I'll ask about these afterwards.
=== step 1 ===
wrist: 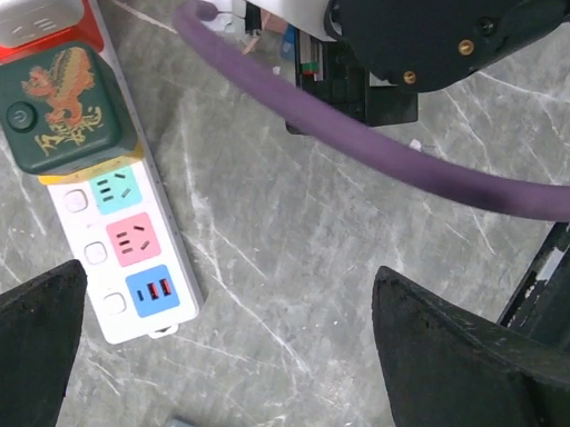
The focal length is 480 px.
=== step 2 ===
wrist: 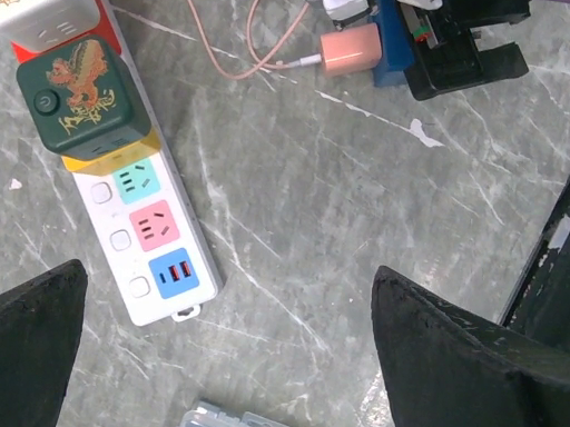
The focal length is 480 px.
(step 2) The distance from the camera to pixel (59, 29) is 11.8in.
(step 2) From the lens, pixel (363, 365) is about 16.4in away.
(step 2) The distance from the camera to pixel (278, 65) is 16.1in.
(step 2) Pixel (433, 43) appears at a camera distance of 11.4in.
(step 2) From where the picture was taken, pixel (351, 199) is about 16.2in away.
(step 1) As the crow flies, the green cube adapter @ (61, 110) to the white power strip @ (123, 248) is 5.8in.
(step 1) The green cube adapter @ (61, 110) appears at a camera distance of 9.1in.
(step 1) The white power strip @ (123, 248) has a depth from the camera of 14.0in.
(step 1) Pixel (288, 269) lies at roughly 15.5in from the camera.
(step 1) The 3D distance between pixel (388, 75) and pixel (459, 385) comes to 4.2in.
